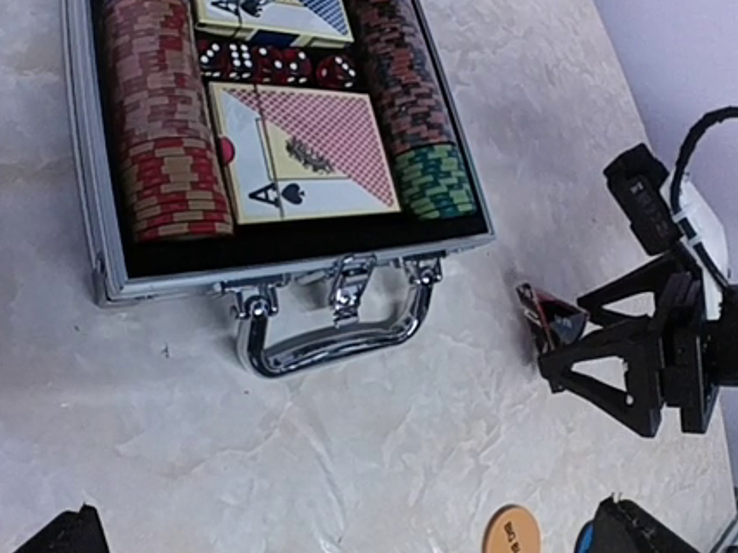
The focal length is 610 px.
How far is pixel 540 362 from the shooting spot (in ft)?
1.144

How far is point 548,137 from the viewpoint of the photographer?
45.7 cm

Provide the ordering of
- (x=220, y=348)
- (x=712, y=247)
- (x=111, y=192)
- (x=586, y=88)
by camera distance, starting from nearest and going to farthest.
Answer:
(x=111, y=192) < (x=220, y=348) < (x=712, y=247) < (x=586, y=88)

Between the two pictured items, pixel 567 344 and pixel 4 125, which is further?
pixel 567 344

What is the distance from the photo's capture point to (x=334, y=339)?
0.274m

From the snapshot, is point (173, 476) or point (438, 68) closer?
point (173, 476)

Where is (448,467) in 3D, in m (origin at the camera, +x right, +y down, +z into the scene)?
(0.042, 0.100, 0.308)

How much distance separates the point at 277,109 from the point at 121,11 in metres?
0.082

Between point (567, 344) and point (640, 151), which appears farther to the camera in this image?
point (567, 344)

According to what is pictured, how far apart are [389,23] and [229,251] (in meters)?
0.161

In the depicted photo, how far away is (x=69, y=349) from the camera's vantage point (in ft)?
0.677

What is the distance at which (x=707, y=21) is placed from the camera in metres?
0.586

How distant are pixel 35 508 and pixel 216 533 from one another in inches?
2.86

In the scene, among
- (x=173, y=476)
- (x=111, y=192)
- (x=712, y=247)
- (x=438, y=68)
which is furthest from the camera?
(x=438, y=68)

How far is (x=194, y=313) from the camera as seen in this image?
0.794ft

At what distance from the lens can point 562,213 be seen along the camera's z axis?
1.440 feet

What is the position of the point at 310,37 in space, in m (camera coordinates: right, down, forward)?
(-0.029, -0.120, 0.289)

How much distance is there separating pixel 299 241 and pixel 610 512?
0.178 metres

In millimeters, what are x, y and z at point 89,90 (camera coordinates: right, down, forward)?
(-103, -68, 202)

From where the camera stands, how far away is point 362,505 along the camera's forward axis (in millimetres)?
269

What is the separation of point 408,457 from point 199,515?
0.111 m

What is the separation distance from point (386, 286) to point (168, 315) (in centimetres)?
11.7

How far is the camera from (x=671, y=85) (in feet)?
2.085
